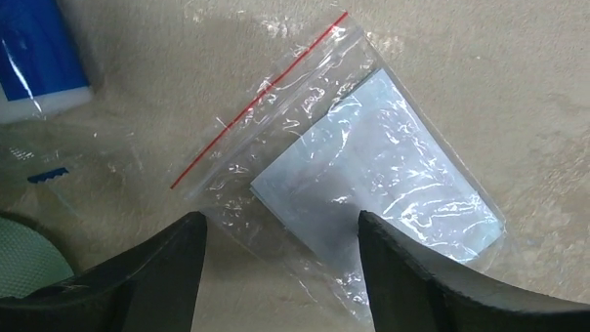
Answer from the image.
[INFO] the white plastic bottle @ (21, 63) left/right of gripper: left
